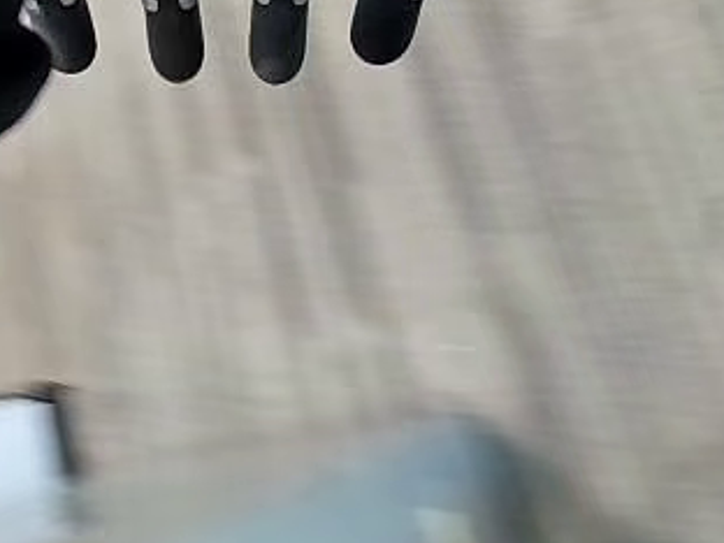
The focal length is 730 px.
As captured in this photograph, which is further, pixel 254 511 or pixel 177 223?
pixel 177 223

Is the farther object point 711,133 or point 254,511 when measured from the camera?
point 711,133

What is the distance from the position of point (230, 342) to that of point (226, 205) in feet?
0.503

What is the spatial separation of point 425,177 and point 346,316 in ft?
0.515

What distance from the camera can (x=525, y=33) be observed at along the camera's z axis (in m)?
0.680

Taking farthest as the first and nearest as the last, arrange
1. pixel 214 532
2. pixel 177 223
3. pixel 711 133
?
1. pixel 177 223
2. pixel 711 133
3. pixel 214 532

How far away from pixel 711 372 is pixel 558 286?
0.124 meters

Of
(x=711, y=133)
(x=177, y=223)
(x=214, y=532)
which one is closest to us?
(x=214, y=532)

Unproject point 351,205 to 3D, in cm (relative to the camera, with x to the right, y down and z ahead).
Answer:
(-1.2, -6.7, 74.5)

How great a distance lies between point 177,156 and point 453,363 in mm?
390

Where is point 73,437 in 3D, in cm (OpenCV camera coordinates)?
(-36.7, 21.4, 89.5)

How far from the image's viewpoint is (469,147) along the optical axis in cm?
69.7

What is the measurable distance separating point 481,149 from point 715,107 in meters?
0.176

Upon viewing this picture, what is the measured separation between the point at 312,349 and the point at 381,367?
7.7 cm

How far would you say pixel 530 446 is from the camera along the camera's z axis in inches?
26.76

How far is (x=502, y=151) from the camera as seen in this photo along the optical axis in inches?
27.03

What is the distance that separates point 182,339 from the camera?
82.9cm

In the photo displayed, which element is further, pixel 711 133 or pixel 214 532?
pixel 711 133

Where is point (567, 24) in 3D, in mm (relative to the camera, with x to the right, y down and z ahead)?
(172, -213, 667)

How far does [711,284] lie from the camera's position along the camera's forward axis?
0.630 meters

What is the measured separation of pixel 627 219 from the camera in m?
0.651

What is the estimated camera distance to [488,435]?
69.2cm

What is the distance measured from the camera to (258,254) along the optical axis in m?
0.788
